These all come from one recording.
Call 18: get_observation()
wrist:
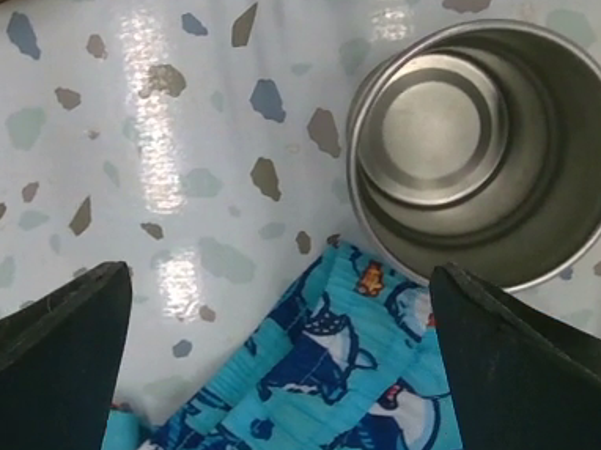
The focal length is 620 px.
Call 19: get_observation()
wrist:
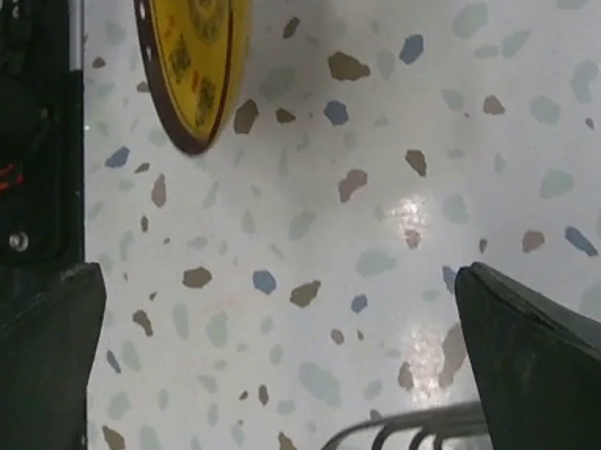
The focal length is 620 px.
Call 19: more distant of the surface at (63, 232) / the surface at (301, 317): The surface at (63, 232).
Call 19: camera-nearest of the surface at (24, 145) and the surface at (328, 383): The surface at (328, 383).
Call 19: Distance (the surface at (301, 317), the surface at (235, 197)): 3.1 inches.
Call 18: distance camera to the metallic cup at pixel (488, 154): 10.0 inches.
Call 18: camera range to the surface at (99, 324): 4.9 inches.
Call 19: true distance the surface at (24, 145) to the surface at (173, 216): 4.8 inches.
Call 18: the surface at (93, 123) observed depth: 10.0 inches.
